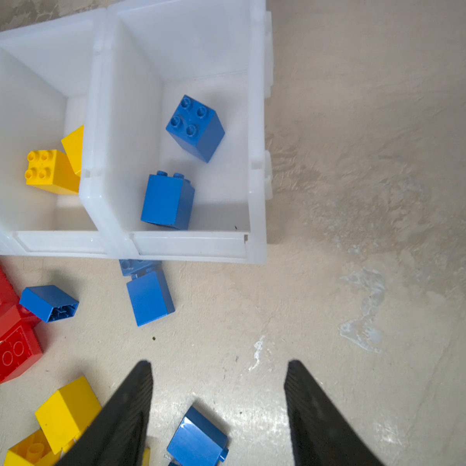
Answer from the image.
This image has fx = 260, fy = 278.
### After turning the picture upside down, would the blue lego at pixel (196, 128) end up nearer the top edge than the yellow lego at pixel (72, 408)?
no

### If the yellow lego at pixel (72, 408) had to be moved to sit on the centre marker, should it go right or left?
right

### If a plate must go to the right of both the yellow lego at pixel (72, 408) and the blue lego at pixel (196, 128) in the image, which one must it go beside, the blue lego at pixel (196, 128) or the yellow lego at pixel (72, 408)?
the blue lego

